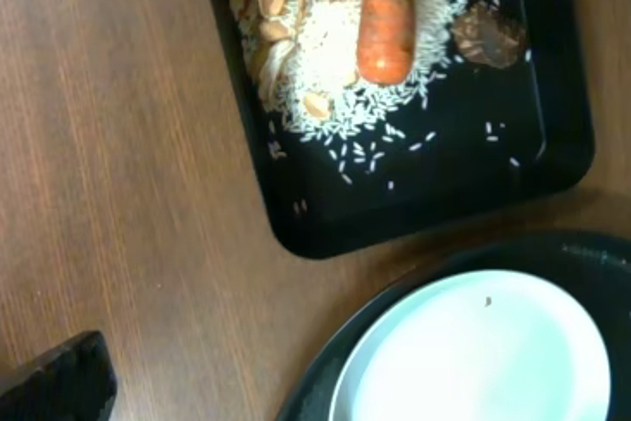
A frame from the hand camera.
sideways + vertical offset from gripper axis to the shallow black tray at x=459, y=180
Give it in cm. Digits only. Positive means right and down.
4.3, 8.9
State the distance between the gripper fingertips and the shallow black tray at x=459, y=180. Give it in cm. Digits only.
25.3
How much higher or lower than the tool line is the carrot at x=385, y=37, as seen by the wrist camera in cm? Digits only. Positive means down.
-0.5
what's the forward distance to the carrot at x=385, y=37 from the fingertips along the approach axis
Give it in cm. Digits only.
20.8
